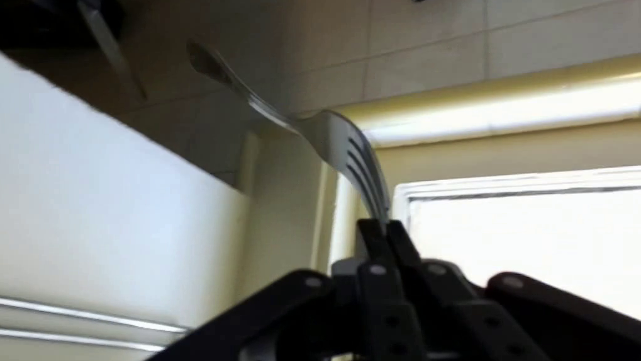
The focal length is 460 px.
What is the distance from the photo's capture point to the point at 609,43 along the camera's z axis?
36.7 centimetres

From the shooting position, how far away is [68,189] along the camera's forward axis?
29.5 centimetres

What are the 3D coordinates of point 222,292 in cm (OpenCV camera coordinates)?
(-9.1, 10.4, 42.1)

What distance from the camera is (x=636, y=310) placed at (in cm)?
35.7

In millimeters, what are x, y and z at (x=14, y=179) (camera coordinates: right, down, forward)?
(-181, -1, 264)

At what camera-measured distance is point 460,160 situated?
0.450 meters

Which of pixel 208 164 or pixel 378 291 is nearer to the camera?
pixel 378 291

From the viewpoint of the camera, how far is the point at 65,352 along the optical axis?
0.915 ft

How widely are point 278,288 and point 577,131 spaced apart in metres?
0.381

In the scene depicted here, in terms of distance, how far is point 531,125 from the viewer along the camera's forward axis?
41.6cm

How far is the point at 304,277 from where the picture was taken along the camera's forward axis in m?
0.119

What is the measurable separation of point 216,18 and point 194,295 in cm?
38.1

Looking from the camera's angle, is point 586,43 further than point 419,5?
No

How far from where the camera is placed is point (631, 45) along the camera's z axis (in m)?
0.359

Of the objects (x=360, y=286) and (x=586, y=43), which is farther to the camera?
(x=586, y=43)

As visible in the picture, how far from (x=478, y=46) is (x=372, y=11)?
0.124m

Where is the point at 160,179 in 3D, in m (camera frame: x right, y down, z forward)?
(-0.130, -0.001, 0.370)

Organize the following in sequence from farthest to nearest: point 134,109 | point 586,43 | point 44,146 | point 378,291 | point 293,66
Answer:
1. point 134,109
2. point 293,66
3. point 586,43
4. point 44,146
5. point 378,291

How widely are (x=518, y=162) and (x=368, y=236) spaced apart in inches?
12.63

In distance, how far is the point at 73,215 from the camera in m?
0.296

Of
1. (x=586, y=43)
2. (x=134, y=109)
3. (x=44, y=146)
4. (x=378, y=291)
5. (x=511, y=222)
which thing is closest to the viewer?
(x=378, y=291)

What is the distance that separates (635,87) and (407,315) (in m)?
0.350

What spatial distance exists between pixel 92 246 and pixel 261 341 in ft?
0.827
